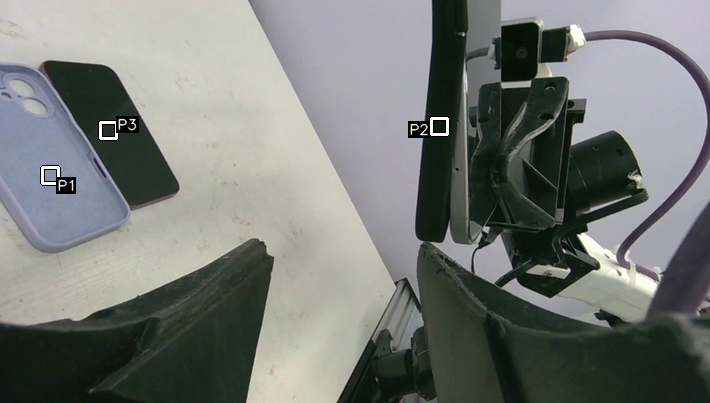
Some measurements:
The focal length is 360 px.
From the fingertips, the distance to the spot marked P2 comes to 6.1cm.
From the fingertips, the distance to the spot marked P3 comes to 31.2cm.
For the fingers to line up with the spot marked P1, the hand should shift 23.8cm to the left.
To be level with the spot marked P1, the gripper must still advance 11.5cm.
